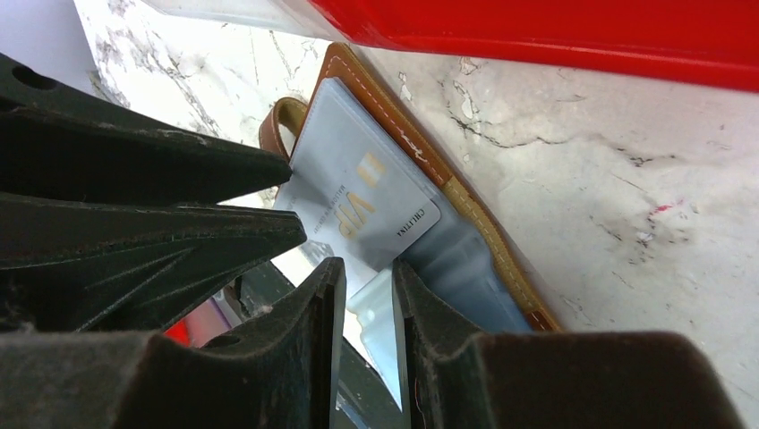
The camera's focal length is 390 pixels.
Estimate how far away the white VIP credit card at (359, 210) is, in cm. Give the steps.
Real size ≈ 5.9 cm
Opposite edges: (298, 140), (398, 255)
Apparent size = √((398 − 298)² + (255 − 140)²) = 152 px
Distance from the camera = focal length × real size ÷ apparent size = 390 × 5.9 ÷ 152 = 15.1 cm
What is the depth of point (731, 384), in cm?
8.2
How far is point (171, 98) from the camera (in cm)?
29.1
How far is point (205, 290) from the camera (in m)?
0.136
